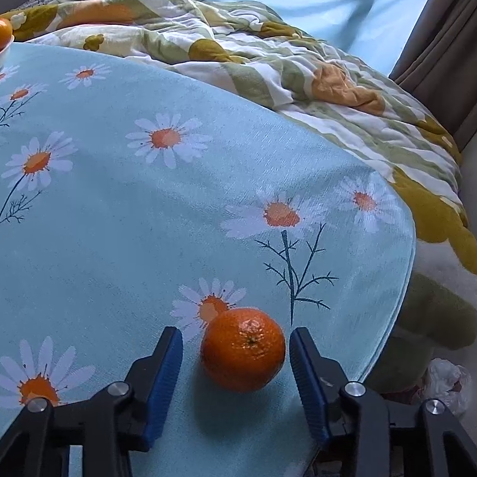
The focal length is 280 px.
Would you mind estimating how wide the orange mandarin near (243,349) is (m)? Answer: 0.034 meters
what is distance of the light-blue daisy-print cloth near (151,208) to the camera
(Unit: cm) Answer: 15.5 centimeters
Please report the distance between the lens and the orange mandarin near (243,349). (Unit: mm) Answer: 104 millimeters
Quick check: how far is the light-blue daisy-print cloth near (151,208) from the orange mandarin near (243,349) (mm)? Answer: 97 millimeters
